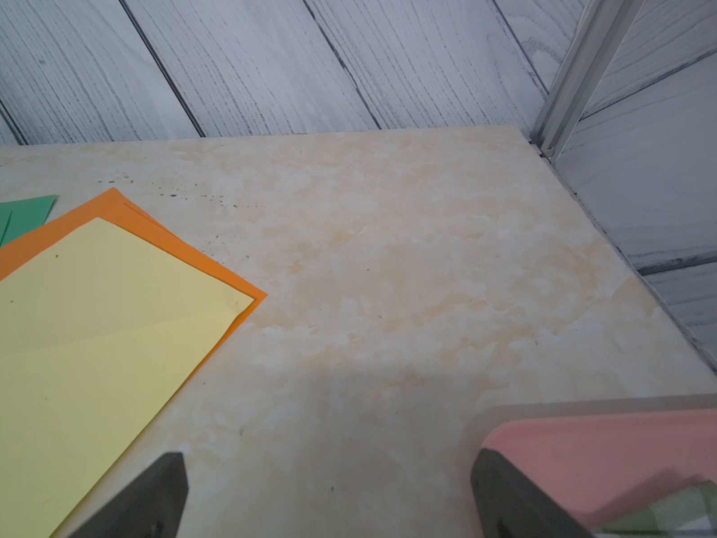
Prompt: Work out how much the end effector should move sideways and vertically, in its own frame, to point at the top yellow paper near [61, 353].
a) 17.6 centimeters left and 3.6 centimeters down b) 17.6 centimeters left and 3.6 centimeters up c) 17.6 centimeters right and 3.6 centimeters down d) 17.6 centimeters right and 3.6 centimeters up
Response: a)

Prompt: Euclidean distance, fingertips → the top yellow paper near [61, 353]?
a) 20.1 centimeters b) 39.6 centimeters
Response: a)

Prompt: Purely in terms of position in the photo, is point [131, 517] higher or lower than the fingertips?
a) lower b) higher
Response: a)

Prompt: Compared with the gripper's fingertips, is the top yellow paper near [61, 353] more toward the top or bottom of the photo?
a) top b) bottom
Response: a)

